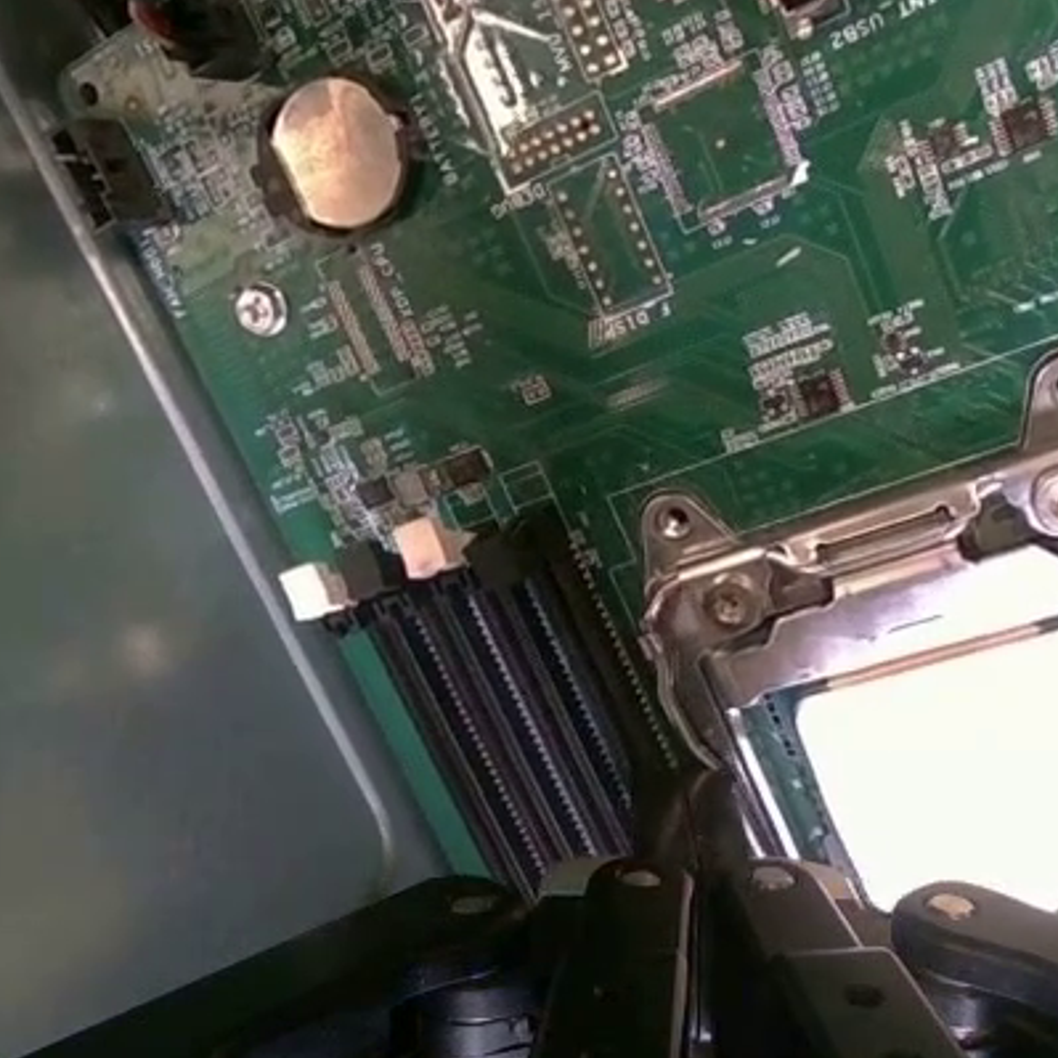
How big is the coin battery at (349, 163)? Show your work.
True size ≈ 2.1 cm
Endpoints: (310, 81), (377, 222)
Apparent size = √((377 − 310)² + (222 − 81)²) = 156 px
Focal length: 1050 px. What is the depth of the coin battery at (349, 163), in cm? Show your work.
Depth = focal length × true size ÷ apparent size = 1050 × 2.1 ÷ 156 = 14.1 cm
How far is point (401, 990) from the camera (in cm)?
9.3
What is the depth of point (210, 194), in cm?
15.4
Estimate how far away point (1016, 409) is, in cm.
13.5
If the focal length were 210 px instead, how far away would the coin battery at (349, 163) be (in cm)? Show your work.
Depth = focal length × true size ÷ apparent size = 210 × 2.1 ÷ 156 = 2.8 cm
